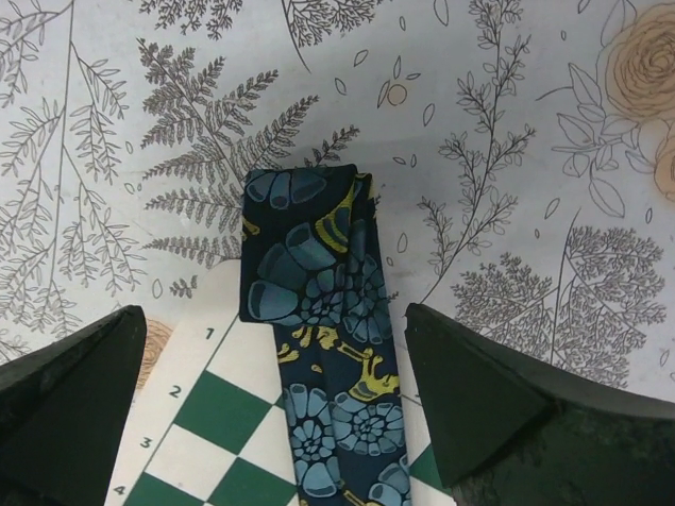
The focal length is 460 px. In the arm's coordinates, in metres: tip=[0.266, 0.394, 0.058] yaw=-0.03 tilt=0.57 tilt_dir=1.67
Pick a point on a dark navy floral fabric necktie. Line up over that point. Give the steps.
Dark navy floral fabric necktie: pixel (314, 292)
Going straight down, the gripper lands at: (276, 300)
Gap right in the picture ≈ 0.013 m
Gap up in the picture ≈ 0.003 m
Picture right, in the arm's axes = (cos(yaw), sin(yaw)) = (cos(-0.03), sin(-0.03)) = (1.000, -0.030)
Picture up, in the arm's axes = (-sin(yaw), cos(yaw)) = (0.030, 1.000)
Move = gap right × picture right + gap up × picture up = 0.013 × (1.000, -0.030) + 0.003 × (0.030, 1.000) = (0.013, 0.003) m
New position = tip + move = (0.266, 0.394) + (0.013, 0.003) = (0.279, 0.397) m
Length of the move = √(0.013² + 0.003²) = 0.013 m
Already lined up (within 0.02 m)? 0.013 < 0.02, so yes
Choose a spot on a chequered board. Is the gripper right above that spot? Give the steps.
Chequered board: pixel (204, 453)
Going straight down, the gripper lands at: (276, 300)
Gap right in the picture ≈ -0.041 m
Gap up in the picture ≈ -0.104 m
Picture right, in the arm's axes = (cos(yaw), sin(yaw)) = (cos(-0.03), sin(-0.03)) = (1.000, -0.030)
Picture up, in the arm's axes = (-sin(yaw), cos(yaw)) = (0.030, 1.000)
Move = gap right × picture right + gap up × picture up = -0.041 × (1.000, -0.030) + (-0.104) × (0.030, 1.000) = (-0.044, -0.103) m
New position = tip + move = (0.266, 0.394) + (-0.044, -0.103) = (0.222, 0.291) m
Length of the move = √((-0.044)² + (-0.103)²) = 0.112 m
Lined up (within 0.02 m)? 0.112 ≥ 0.02, so no
